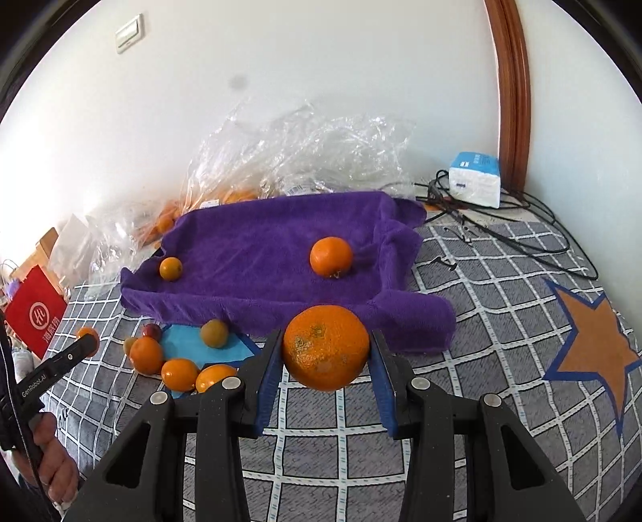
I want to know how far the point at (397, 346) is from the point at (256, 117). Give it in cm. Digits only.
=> 46.3
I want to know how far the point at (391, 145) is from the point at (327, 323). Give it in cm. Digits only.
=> 36.8
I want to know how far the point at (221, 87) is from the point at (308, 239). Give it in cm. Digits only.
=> 37.6
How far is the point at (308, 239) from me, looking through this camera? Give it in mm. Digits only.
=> 316
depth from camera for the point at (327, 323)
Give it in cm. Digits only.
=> 10.6
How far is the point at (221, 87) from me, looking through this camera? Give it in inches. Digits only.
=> 14.0
